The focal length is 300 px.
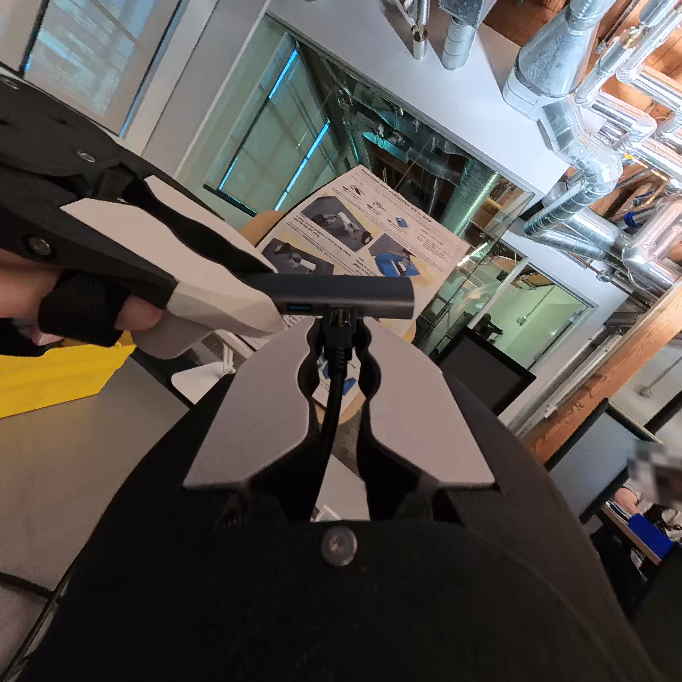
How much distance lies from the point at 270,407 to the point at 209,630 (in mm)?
46

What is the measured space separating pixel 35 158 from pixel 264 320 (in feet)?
0.30

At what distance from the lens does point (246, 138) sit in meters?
3.90

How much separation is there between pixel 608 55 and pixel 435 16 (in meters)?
1.47

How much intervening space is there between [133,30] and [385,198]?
3232mm

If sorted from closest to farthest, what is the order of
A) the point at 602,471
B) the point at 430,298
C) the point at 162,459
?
the point at 162,459 → the point at 430,298 → the point at 602,471

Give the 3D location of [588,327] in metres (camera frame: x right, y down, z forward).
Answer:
(2.968, -0.171, 3.543)

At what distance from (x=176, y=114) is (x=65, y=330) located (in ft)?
12.04

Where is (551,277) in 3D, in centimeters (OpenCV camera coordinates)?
(253.9, -76.8, 355.9)

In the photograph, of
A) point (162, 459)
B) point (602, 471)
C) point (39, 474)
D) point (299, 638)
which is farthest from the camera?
point (602, 471)

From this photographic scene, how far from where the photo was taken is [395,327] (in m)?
0.48

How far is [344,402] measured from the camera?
45.2 cm

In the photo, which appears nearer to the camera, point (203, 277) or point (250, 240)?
point (203, 277)

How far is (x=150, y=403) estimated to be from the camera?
0.44 metres

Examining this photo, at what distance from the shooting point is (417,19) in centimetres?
209.3

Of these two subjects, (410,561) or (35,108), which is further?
(35,108)

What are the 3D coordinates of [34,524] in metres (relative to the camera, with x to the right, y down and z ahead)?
(-0.265, 0.158, 0.261)

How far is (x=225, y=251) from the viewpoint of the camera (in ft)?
0.52

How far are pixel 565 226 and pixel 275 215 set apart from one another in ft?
12.07

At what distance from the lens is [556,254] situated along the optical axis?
11.468ft

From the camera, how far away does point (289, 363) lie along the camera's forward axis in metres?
0.10

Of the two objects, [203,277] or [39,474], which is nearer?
[203,277]

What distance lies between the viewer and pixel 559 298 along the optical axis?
4053 millimetres
